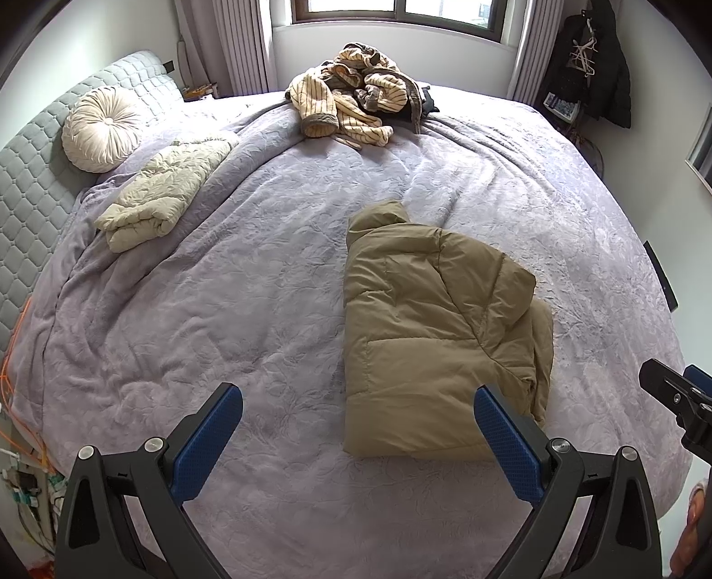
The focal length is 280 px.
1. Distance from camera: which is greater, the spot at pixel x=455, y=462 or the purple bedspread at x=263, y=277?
purple bedspread at x=263, y=277
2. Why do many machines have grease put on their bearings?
Grease cuts down friction and wear between the moving parts.
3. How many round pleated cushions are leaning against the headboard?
Just one
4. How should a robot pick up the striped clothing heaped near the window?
Pinch a loose fold and lift slowly
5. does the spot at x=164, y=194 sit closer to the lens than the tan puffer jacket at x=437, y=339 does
no
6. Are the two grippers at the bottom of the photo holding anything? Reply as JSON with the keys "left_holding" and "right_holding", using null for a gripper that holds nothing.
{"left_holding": null, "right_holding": null}
